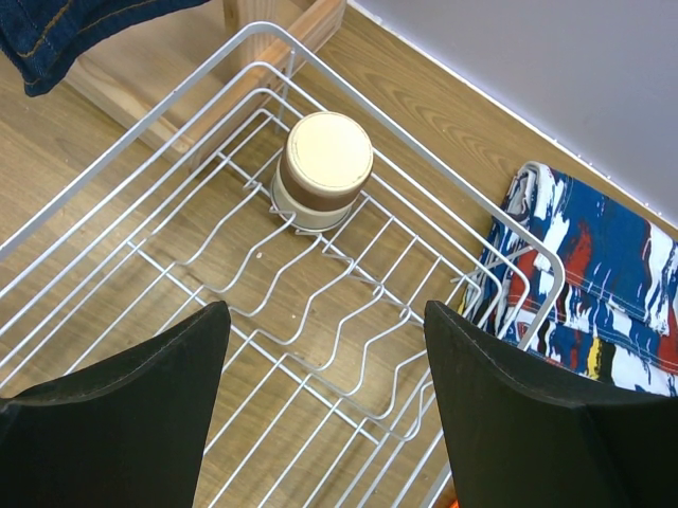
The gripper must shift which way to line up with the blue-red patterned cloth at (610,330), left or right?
right
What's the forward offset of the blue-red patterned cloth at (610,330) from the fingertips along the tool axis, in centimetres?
11.8
